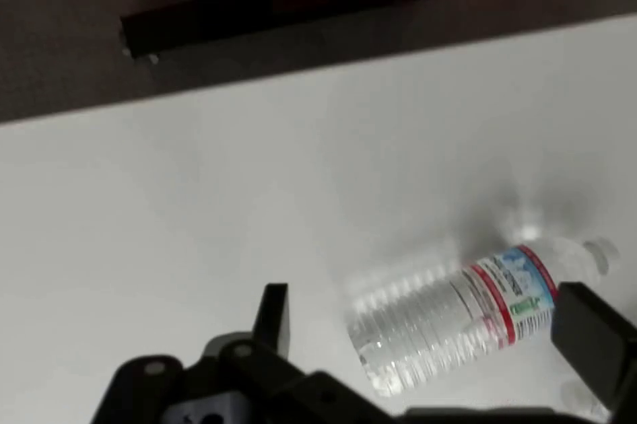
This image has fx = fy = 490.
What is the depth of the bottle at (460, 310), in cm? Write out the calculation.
Physical size ~ 20.4 cm
Opposite edges: (358, 355), (611, 244)
Size in pixels = sqrt((611 - 358)**2 + (355 - 244)**2) = 276 px
Distance from the camera = focal length * physical size / size in pixels = 490 * 20.4 / 276 = 36.2 cm
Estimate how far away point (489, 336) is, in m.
0.334
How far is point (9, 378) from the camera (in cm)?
36.8
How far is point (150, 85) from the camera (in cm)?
111.3
